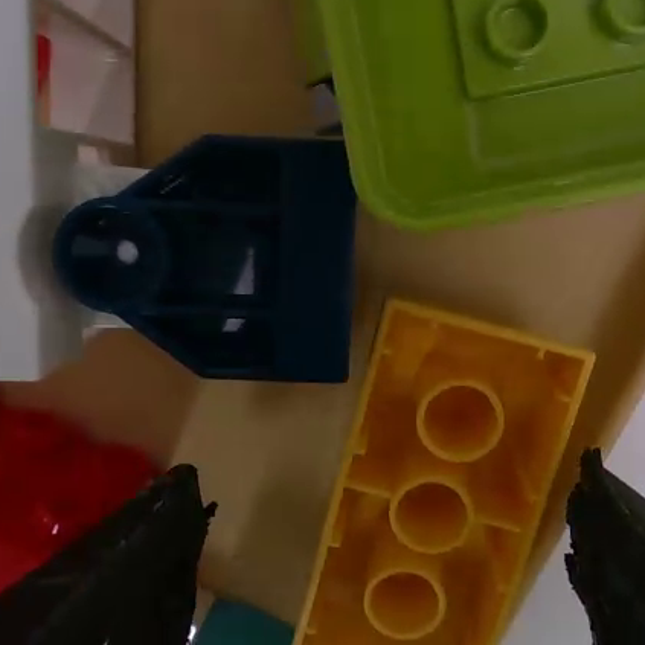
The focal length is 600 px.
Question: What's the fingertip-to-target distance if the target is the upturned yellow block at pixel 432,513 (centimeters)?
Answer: ~0.8 centimeters

